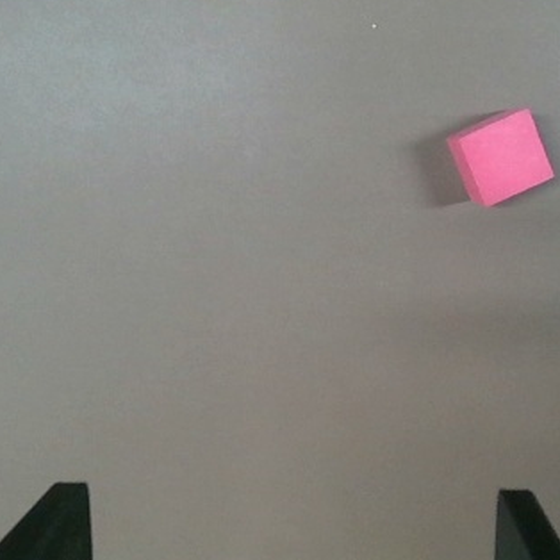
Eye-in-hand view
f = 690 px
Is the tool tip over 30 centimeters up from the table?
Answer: yes
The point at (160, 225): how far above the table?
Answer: 0.0 centimeters
